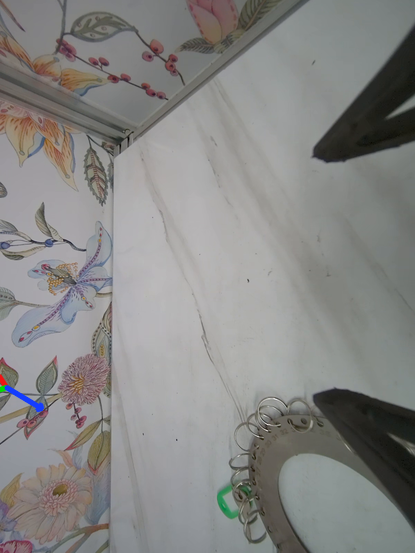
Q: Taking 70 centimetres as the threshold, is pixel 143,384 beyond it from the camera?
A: Nope.
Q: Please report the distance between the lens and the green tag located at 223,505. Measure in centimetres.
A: Roughly 23.4 centimetres.
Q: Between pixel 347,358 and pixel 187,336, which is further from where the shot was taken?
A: My answer is pixel 187,336.
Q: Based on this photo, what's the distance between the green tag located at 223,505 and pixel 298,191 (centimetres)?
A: Looks like 30.8 centimetres.
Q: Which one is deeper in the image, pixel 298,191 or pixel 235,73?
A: Pixel 235,73 is the farther one.
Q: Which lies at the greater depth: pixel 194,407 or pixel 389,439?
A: Pixel 194,407, it's more distant.
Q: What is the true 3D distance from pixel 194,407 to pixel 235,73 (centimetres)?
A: About 35.7 centimetres, straight-line.
